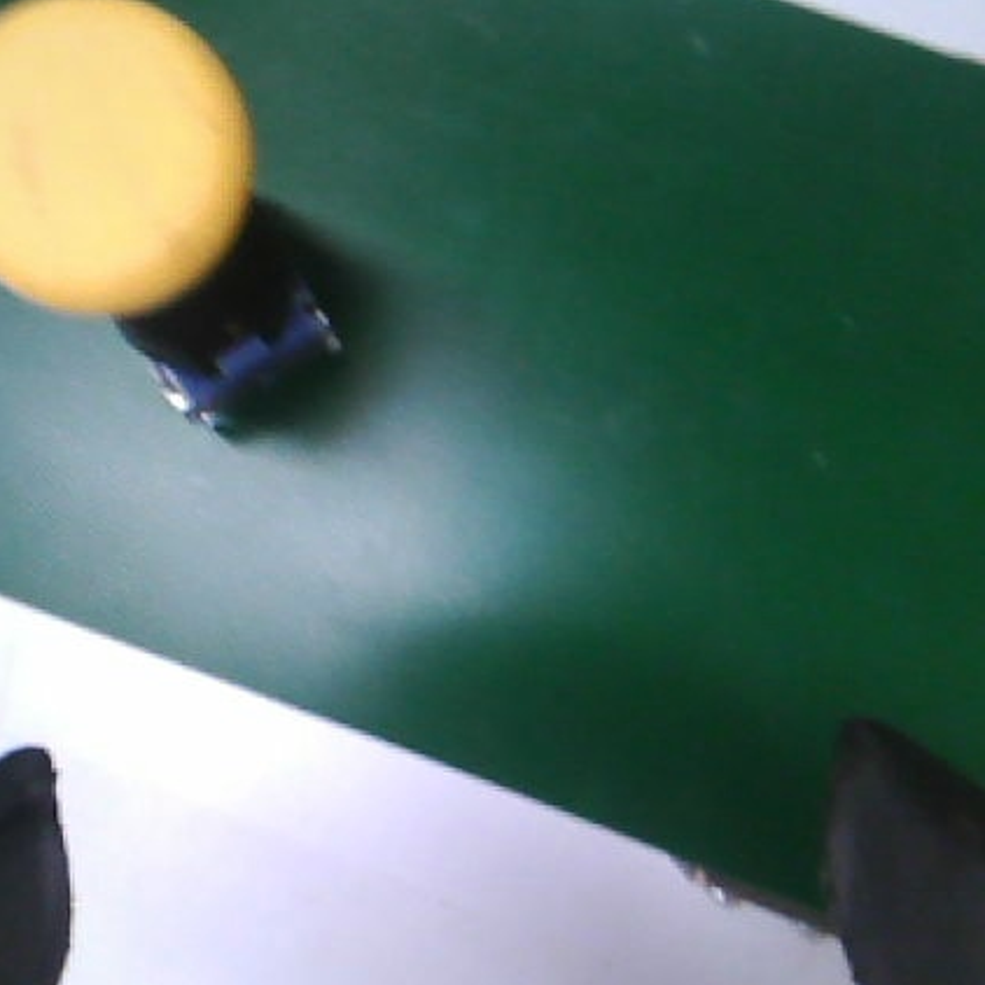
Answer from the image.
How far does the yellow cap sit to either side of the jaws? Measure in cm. Left: 3.6 centimeters
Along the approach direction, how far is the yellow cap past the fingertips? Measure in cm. 2.4 centimeters
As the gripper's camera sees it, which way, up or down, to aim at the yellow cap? Up
